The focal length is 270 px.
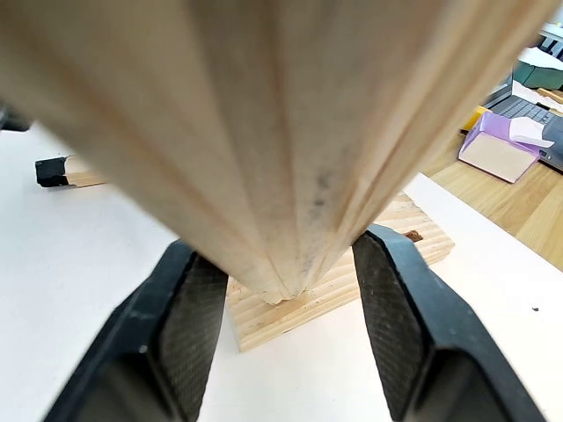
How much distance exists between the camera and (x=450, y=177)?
0.398 metres

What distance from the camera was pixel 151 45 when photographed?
0.104 ft

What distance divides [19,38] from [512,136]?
515mm

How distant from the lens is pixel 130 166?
4.3 cm

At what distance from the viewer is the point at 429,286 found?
6.1cm

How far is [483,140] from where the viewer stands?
1.322ft

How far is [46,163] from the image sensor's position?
0.263m

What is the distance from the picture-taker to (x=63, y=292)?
20.7 centimetres

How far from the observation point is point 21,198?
0.262 m

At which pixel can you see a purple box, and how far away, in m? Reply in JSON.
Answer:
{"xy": [498, 145], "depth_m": 0.395}

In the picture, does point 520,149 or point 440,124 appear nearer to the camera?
point 440,124

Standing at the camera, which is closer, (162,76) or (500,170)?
(162,76)

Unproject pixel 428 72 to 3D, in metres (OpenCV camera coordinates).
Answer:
(0.020, -0.021, 0.038)

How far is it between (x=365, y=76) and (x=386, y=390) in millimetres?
76

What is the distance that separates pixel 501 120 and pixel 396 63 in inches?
20.06

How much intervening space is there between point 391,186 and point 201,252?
49mm

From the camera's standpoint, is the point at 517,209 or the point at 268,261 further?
the point at 517,209

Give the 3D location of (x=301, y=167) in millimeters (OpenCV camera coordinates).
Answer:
(3, -9, 47)
